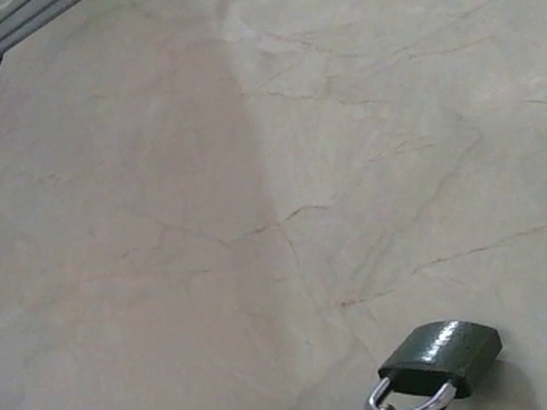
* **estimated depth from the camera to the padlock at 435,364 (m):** 0.188
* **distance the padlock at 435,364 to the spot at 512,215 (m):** 0.062
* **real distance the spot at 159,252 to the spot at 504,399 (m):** 0.215
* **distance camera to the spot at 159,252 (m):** 0.357
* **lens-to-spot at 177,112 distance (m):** 0.385
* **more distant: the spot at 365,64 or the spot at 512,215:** spot at 365,64
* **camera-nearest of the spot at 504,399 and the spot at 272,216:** spot at 504,399
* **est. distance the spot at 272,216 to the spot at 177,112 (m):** 0.123
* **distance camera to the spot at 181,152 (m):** 0.370
